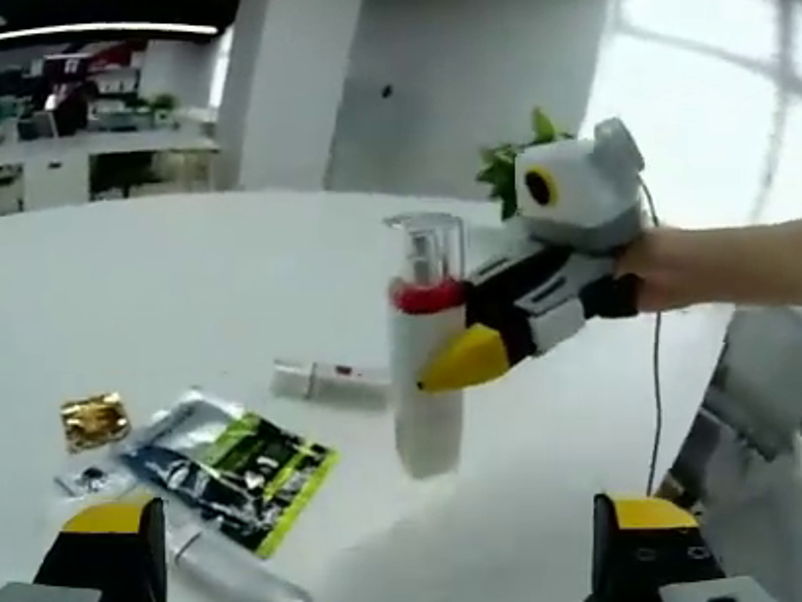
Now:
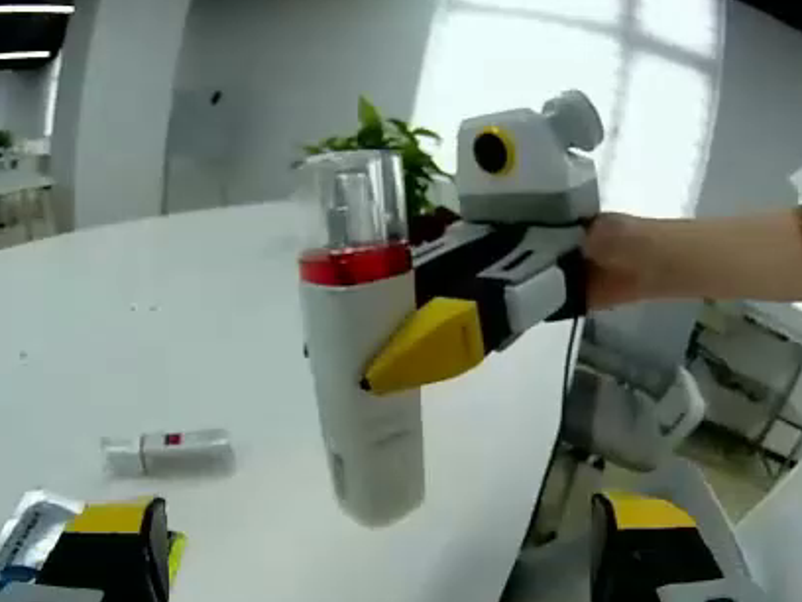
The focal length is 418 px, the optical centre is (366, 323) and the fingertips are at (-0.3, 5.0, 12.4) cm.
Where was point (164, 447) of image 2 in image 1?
[334, 376]
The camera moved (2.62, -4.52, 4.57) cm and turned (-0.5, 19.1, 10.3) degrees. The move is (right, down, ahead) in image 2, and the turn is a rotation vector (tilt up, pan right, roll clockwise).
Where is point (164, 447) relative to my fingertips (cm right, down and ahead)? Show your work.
Match in image 1: (334, 376)
Lens distortion: too large to triangulate
Depth by eye ≈ 31.7 cm
Right of the camera ≈ -17.4 cm
Down from the camera ≈ 10.7 cm
From the fingertips = (right, down, depth) − fingertips = (-17.4, 10.7, 31.7) − (-0.3, 5.0, 12.4) = (-17.1, 5.7, 19.3) cm
Between the fingers? no
